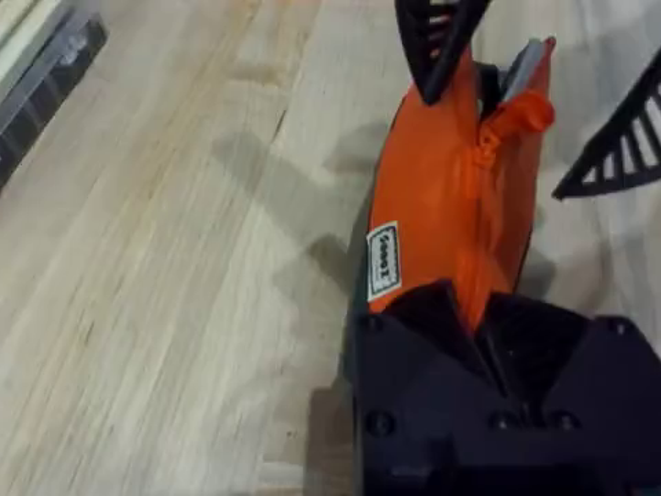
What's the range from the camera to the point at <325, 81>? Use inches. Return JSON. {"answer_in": 14.4}
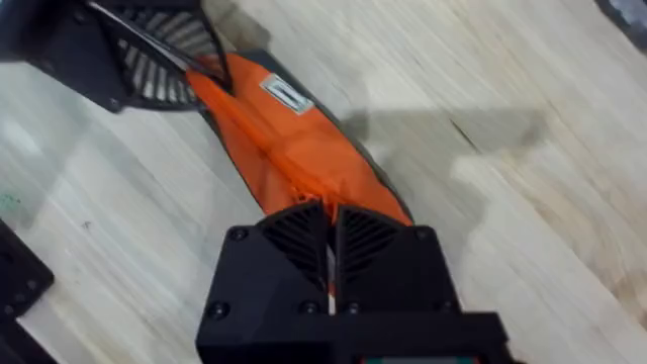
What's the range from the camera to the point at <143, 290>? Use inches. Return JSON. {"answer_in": 14.1}
